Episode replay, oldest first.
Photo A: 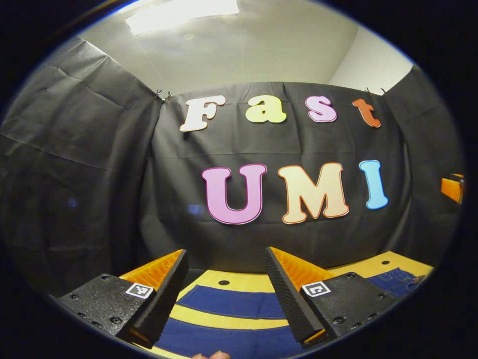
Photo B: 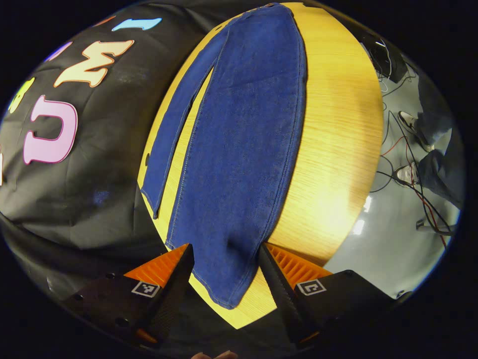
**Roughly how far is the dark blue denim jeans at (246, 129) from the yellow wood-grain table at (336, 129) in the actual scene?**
~0.097 metres

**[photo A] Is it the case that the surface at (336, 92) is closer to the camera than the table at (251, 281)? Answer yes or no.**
No

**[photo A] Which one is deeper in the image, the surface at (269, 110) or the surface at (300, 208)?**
The surface at (269, 110)

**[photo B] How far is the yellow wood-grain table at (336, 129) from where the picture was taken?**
~0.106 metres

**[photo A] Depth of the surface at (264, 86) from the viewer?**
~0.836 metres

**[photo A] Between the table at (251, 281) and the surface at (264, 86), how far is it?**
~1.241 metres

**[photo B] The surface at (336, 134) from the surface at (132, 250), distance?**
~0.768 metres

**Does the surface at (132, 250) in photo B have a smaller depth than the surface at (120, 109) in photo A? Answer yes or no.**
Yes

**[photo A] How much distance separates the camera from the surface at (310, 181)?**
~0.678 metres

